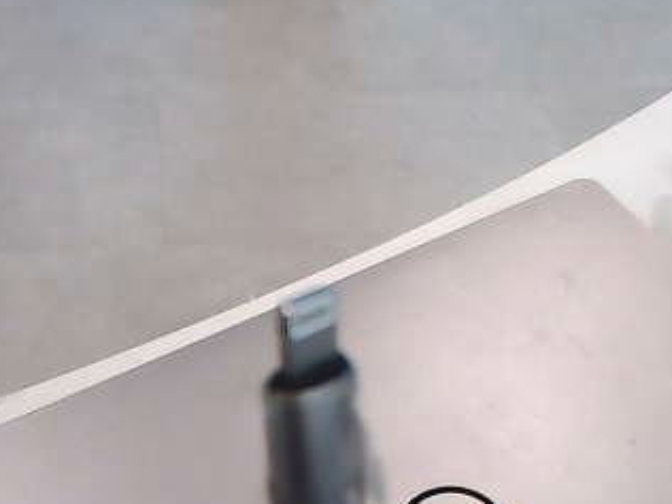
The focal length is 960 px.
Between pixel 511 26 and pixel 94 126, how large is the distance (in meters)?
0.74

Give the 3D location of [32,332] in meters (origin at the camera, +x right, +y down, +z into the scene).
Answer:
(-0.364, 0.099, 1.202)

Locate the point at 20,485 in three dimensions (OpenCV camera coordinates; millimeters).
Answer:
(-100, 75, 314)

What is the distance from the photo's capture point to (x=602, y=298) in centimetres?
38.4

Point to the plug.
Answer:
[307,330]

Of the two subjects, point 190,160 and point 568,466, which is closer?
point 568,466

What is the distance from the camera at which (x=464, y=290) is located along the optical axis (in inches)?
15.04

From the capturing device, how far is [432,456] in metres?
0.33

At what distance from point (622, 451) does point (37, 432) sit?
0.20 metres

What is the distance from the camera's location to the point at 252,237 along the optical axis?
133.0 centimetres

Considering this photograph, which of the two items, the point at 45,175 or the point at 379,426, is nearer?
the point at 379,426

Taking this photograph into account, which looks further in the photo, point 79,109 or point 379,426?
point 79,109

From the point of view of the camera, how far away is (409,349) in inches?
14.19

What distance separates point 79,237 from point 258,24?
54.0cm

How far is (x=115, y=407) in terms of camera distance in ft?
1.10

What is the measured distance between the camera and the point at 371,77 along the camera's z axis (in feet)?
5.20

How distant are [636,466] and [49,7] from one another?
1492 millimetres

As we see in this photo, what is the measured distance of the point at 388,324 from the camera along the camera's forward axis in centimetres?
36.7
